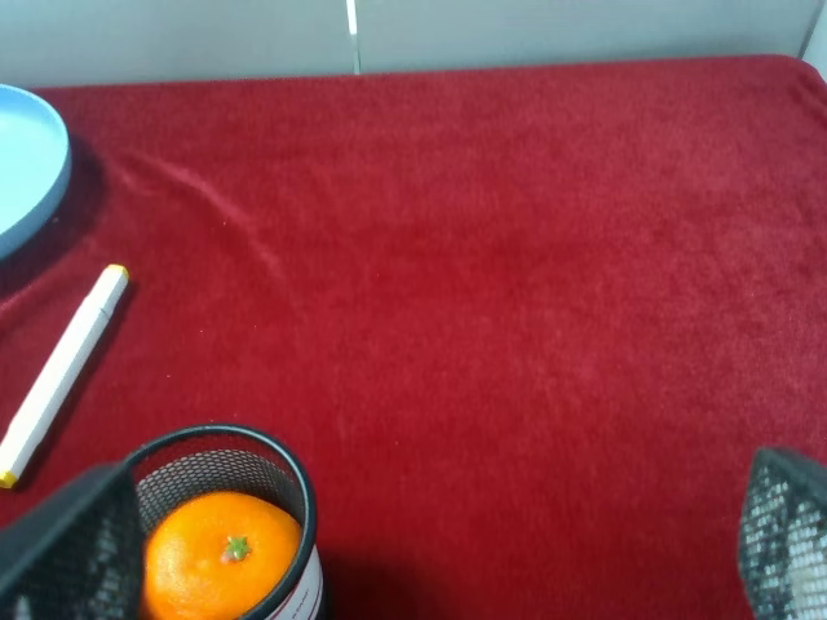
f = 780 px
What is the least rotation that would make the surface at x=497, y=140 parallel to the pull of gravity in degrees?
90 degrees
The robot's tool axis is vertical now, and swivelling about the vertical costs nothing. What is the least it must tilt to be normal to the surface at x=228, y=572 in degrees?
11 degrees
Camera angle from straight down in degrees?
40 degrees
